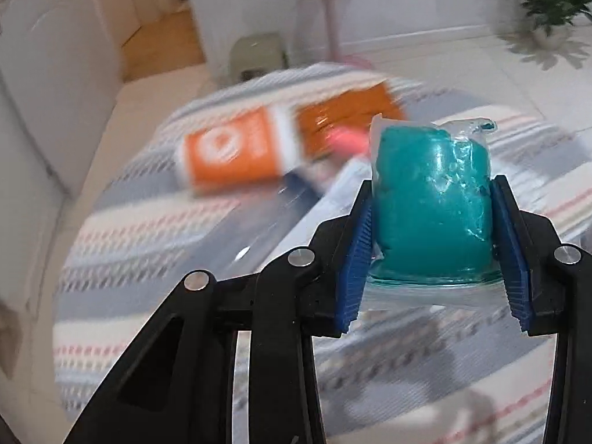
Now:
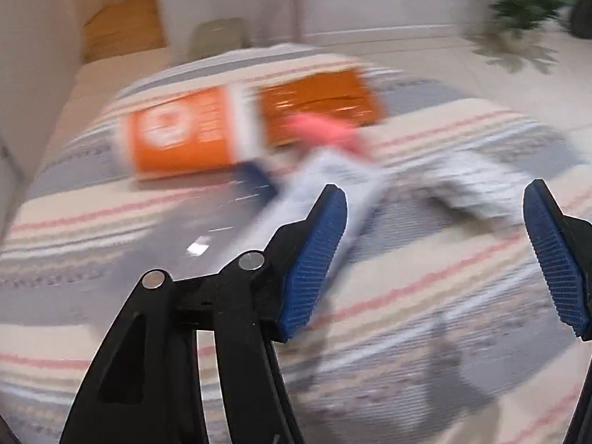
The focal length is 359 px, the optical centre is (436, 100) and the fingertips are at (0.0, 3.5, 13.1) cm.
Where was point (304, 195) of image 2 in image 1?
[342, 199]
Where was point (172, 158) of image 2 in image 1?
[226, 173]
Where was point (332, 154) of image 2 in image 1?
[365, 162]
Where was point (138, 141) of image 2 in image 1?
[195, 159]
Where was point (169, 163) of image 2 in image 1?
[222, 177]
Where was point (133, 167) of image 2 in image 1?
[191, 181]
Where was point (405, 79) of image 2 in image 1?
[429, 91]
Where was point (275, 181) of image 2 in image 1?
[316, 187]
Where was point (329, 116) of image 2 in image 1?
[363, 128]
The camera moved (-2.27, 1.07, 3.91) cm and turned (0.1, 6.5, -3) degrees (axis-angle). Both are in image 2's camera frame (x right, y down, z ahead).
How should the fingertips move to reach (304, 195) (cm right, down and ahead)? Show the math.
In image 1: (342, 199)
Lens distortion: too large to triangulate
Depth by eye ≈ 20.7 cm
Right of the camera ≈ -8.2 cm
Down from the camera ≈ 5.9 cm
Offset = (right, down, depth) - fingertips = (-8.2, 5.9, 20.7) - (0.0, 3.5, 13.1) = (-8.2, 2.4, 7.6) cm
Would closing now pinch that exact spot? no
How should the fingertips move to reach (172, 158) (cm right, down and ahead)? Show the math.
In image 1: (226, 173)
Lens distortion: too large to triangulate
Depth by eye ≈ 20.3 cm
Right of the camera ≈ -18.8 cm
Down from the camera ≈ 4.2 cm
Offset = (right, down, depth) - fingertips = (-18.8, 4.2, 20.3) - (0.0, 3.5, 13.1) = (-18.8, 0.7, 7.2) cm
Would closing now pinch that exact spot? no
